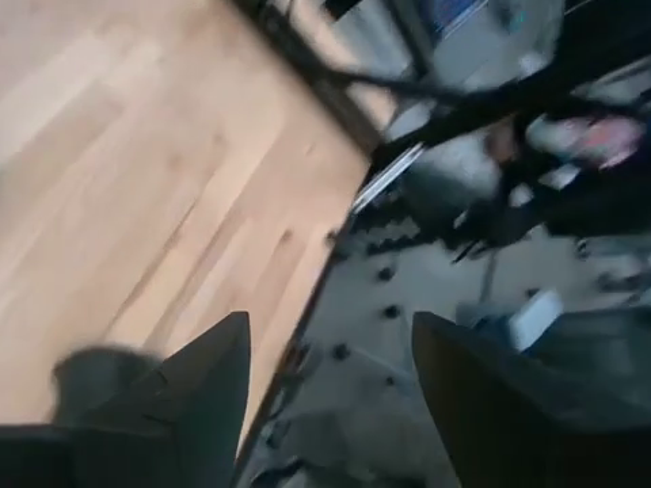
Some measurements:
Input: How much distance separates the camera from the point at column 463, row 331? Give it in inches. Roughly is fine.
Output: about 4 in
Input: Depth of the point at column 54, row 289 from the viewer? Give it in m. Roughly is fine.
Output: about 0.44 m
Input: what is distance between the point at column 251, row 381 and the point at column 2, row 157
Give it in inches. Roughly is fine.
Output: about 16 in
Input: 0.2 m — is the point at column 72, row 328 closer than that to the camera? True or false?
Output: false
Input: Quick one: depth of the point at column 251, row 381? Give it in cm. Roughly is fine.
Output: about 59 cm
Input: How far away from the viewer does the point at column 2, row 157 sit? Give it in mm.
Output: about 430 mm
